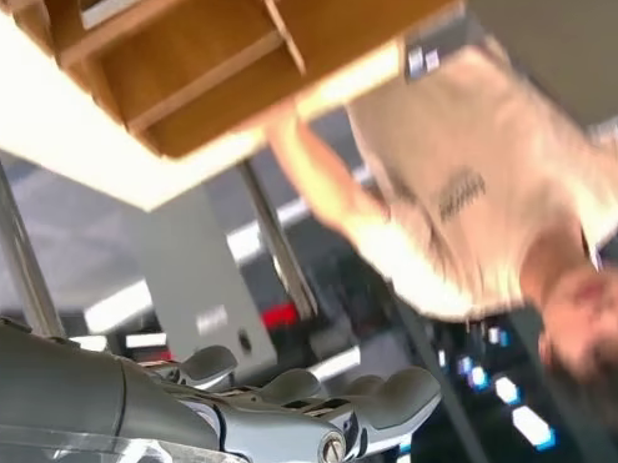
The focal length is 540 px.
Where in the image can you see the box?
[222,34]

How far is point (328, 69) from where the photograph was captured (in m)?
0.283

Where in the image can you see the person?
(475, 219)

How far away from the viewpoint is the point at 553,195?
2.792 ft

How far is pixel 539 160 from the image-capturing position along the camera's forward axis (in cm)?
85.5

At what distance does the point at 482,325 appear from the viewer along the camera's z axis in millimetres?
3408

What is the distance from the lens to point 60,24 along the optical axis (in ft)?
0.785

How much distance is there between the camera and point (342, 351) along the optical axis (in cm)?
101.2

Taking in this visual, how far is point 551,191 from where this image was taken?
33.54 inches
